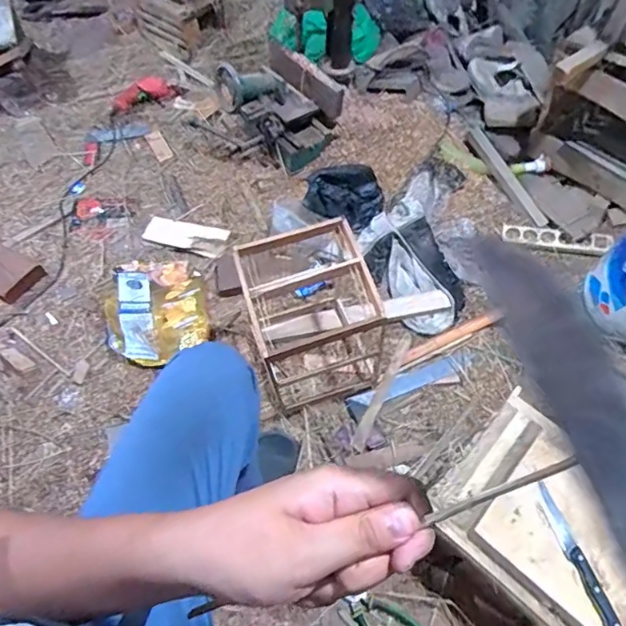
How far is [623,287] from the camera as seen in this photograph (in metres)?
1.136

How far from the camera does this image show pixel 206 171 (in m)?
1.448

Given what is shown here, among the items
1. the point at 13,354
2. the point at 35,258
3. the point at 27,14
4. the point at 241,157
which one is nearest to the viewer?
the point at 13,354

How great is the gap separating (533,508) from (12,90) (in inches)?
69.44

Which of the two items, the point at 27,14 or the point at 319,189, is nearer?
the point at 319,189

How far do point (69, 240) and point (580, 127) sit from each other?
1470 mm

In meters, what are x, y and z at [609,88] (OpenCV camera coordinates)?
(0.717, -0.543, 1.238)

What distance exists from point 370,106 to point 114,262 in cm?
82.4

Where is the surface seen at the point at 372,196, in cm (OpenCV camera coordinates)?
(15.6, -30.5, 134.0)

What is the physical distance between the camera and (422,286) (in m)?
1.218

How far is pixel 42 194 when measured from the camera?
55.36 inches

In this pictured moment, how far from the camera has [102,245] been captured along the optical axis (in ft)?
4.322

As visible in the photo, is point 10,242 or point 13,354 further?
point 10,242

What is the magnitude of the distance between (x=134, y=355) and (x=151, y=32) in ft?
4.107

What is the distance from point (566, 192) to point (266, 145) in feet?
2.770

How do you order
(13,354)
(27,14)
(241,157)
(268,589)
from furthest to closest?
(27,14) → (241,157) → (13,354) → (268,589)

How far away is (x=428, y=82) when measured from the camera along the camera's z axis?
5.359 ft

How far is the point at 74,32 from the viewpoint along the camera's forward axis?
1957 millimetres

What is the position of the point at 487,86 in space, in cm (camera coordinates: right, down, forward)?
(55.2, -71.9, 162.2)

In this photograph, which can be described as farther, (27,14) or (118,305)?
(27,14)

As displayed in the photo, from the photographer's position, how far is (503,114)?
1.651 m

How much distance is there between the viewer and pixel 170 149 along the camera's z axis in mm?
1472

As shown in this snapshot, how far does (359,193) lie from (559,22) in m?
1.052
